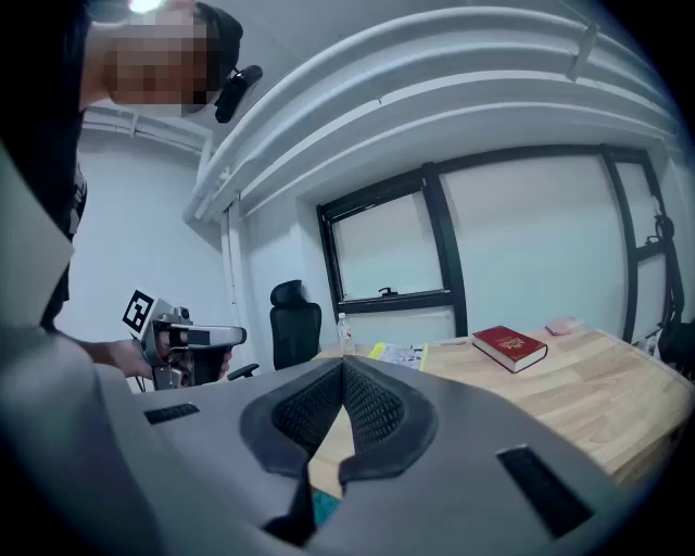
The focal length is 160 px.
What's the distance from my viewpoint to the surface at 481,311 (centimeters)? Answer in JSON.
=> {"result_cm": 89.7}
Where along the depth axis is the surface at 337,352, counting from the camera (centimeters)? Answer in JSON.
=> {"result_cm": 86.0}
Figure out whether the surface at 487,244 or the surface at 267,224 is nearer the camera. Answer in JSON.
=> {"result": "surface at 487,244"}
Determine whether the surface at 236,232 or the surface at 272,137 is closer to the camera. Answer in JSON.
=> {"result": "surface at 272,137"}
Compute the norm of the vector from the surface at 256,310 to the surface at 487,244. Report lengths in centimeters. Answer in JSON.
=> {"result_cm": 195.5}
